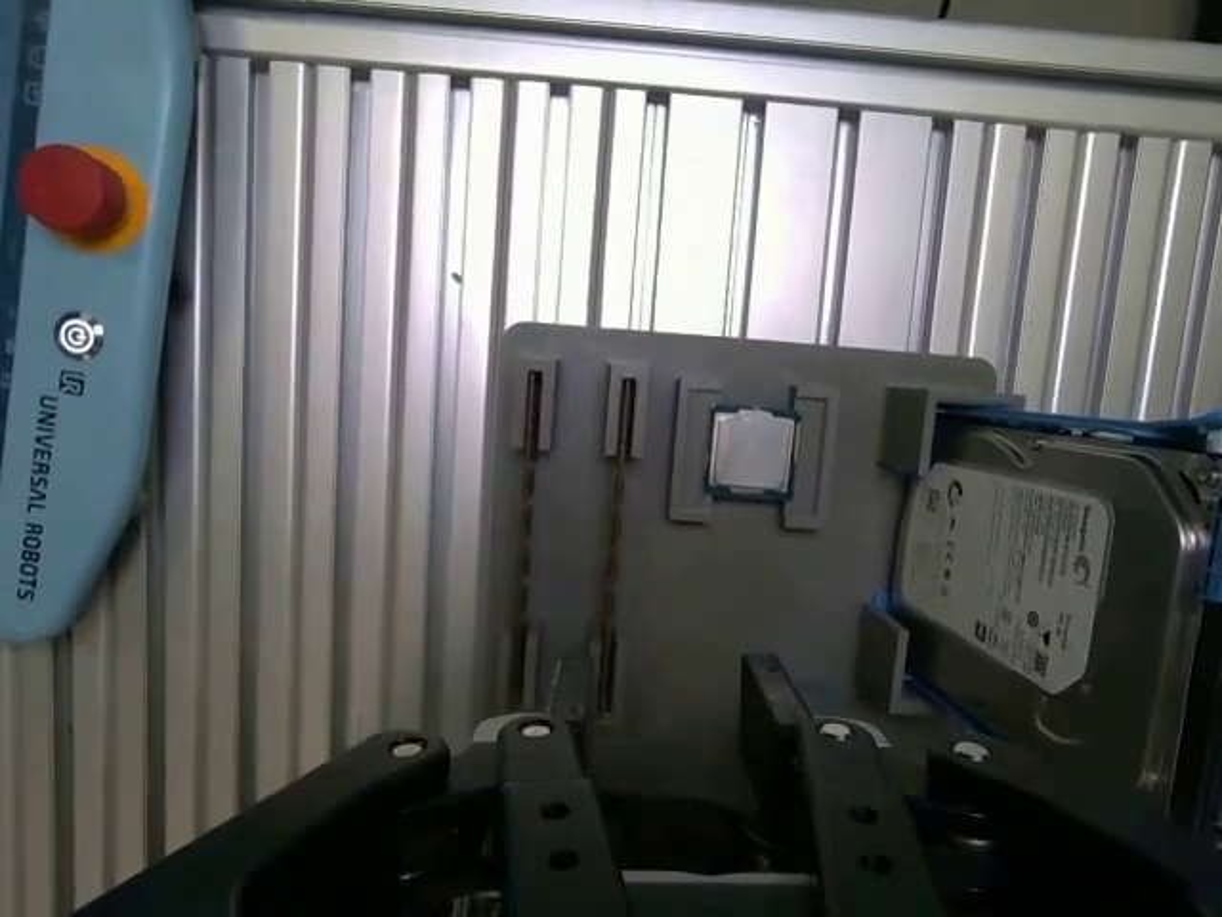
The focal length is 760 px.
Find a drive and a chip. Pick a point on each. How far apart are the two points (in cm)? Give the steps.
Drive: pixel (1024, 574), depth: about 23.0 cm
Chip: pixel (749, 455), depth: about 30.1 cm
Offset in the image plane: about 8.1 cm
Depth offset = 30.1 - 23.0 = 7.1 cm
Total distance = sqrt(offset in the image plane^2 + depth offset^2) = sqrt(8.1^2 + 7.1^2) = 10.8 cm
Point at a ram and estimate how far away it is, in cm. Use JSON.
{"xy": [613, 556], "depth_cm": 31.2}
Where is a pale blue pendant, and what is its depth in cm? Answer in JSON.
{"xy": [75, 421], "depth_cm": 27.8}
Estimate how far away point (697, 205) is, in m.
0.307
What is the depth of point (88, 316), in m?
0.273
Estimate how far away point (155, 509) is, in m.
0.318
